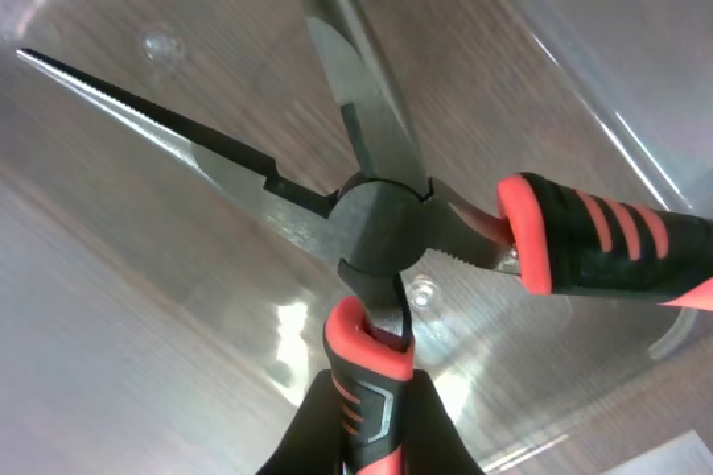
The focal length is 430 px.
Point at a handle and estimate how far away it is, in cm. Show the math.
Location: (373, 370)
Opposite edges: (334, 385), (406, 385)
Span in the image = 406 - 334 = 72 px
Physical span ≈ 1.3 cm
Distance from the camera = focal length · physical span / span in the image = 430 · 1.3 / 72 = 7.8 cm
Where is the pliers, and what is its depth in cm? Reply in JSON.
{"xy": [584, 244], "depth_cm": 6.2}
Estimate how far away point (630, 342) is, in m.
0.16
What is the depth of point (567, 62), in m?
0.12
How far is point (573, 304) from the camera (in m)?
0.15
